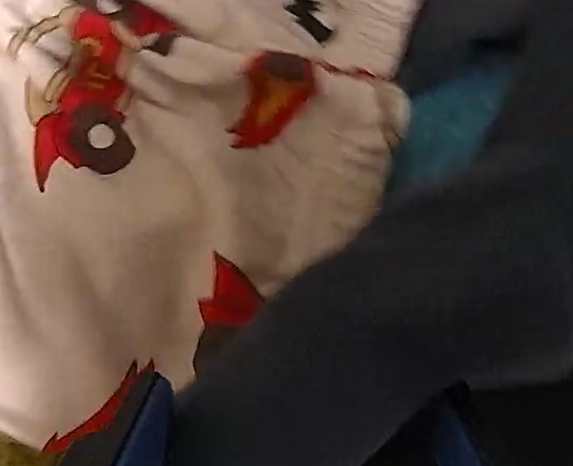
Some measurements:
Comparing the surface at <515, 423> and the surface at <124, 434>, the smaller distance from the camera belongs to the surface at <124, 434>.
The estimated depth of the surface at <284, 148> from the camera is 0.16 m.
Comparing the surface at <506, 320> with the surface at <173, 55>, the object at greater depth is the surface at <173, 55>.
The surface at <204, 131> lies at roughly 0.15 m from the camera.
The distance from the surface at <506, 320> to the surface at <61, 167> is 0.12 m.
